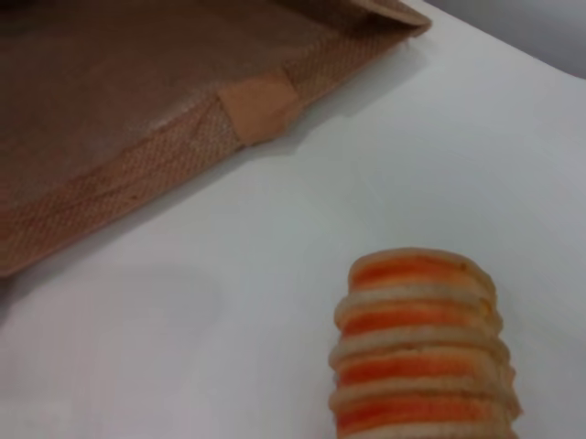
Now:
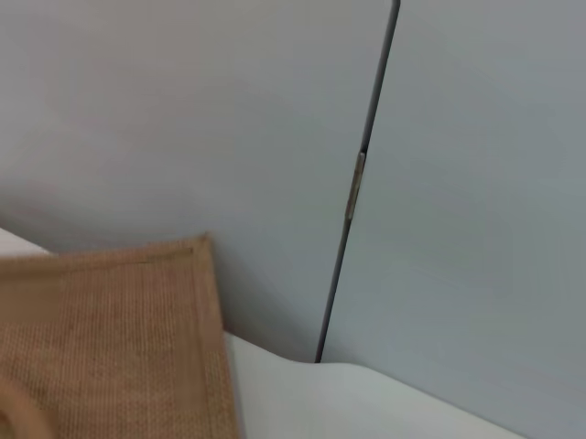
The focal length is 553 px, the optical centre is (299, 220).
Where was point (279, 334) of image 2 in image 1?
[552, 48]
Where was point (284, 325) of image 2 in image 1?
[563, 35]
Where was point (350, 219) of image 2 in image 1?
out of view
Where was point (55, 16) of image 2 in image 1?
out of view
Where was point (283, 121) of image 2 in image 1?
out of view
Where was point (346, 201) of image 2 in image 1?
out of view
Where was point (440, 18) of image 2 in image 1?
out of view
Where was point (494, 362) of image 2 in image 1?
out of view
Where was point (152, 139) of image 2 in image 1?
out of view
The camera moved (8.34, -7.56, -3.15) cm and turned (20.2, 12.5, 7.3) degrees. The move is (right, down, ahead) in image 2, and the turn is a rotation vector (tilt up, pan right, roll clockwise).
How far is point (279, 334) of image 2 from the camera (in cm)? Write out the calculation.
Same point in image 1: (552, 48)
Lens distortion: small
Without the rotation = (552, 48) rotated by (-20.2, -12.5, -7.3) degrees = (399, 233)
Parallax in x = 399 - 279 = 120 px
Pixels from centre = 399 - 299 = 100 px
Depth = (focal length * move right - pixels from centre * move ahead) / parallax = (553 * 8.34 - 100 * (-3.15)) / 120 = (4612.02 - (-315)) / 120 = 4927.02 / 120 = 41.1 cm
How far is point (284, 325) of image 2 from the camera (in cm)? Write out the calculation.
Same point in image 1: (563, 35)
Lens distortion: small
Without the rotation = (563, 35) rotated by (-20.2, -12.5, -7.3) degrees = (406, 221)
Parallax in x = 406 - 284 = 122 px
Pixels from centre = 406 - 299 = 107 px
Depth = (focal length * move right - pixels from centre * move ahead) / parallax = (553 * 8.34 - 107 * (-3.15)) / 122 = (4612.02 - (-337.05)) / 122 = 4949.07 / 122 = 40.6 cm
